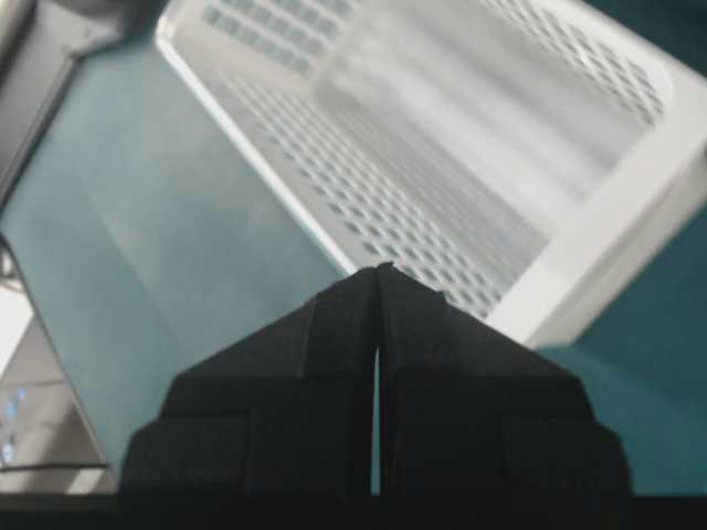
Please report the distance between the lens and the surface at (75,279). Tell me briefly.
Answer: In camera coordinates, the surface at (75,279) has a depth of 638 mm.
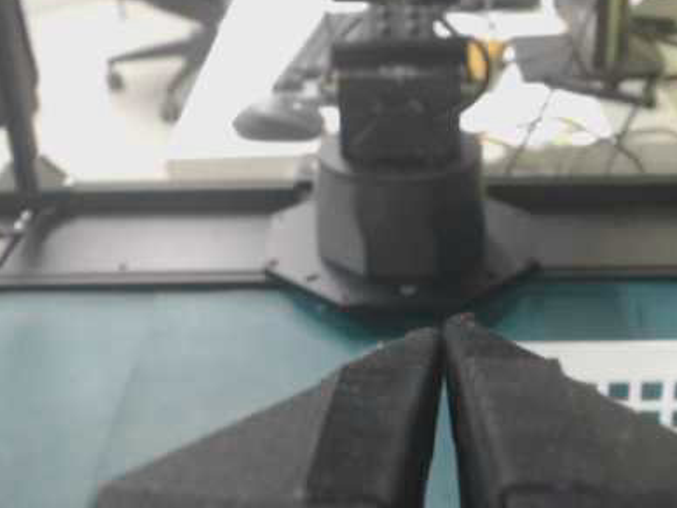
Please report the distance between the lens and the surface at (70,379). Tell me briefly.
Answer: In camera coordinates, the surface at (70,379) has a depth of 694 mm.
